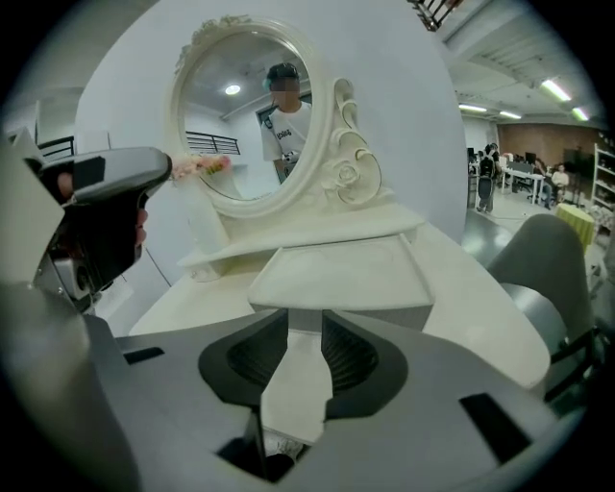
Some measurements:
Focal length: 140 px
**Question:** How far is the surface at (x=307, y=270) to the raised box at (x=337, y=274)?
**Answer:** 2.1 inches

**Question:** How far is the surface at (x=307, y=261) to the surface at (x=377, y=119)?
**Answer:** 14.8 inches

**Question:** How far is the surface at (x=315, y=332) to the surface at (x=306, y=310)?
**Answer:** 2.2 inches

